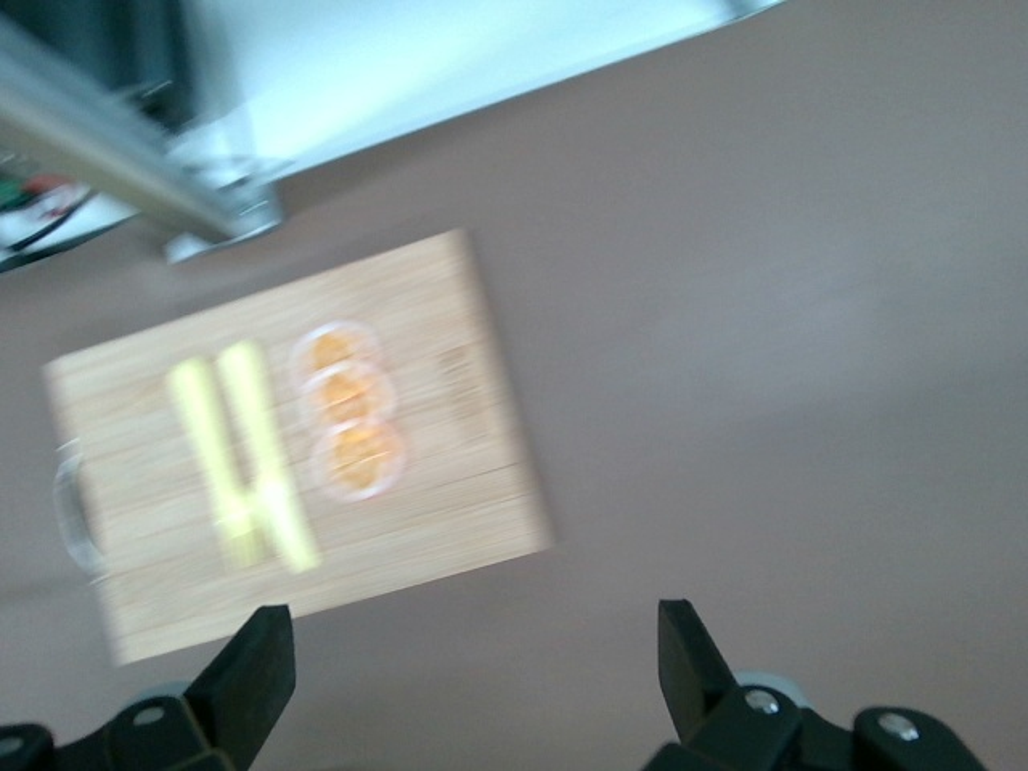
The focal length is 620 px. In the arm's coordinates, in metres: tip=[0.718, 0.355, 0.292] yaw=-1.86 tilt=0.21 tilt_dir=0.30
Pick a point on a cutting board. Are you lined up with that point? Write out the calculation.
Cutting board: pixel (461, 509)
Where the gripper would land: (547, 492)
Offset right in the image ~ -0.060 m
Offset up in the image ~ -0.010 m
Image right, in the arm's axes = (cos(yaw), sin(yaw)) = (cos(-1.86), sin(-1.86)) = (-0.285, -0.958)
Image up, in the arm's axes = (-sin(yaw), cos(yaw)) = (0.958, -0.285)
Move = offset right * image right + offset up * image up = -0.060 * (-0.285, -0.958) + (-0.010) * (0.958, -0.285) = (0.008, 0.060) m
Target = tip + move = (0.718, 0.355) + (0.008, 0.060) = (0.726, 0.415) m
Distance to move = sqrt(0.008**2 + 0.060**2) = 0.061 m
Lined up (within 0.02 m)? 0.061 >= 0.02, so no
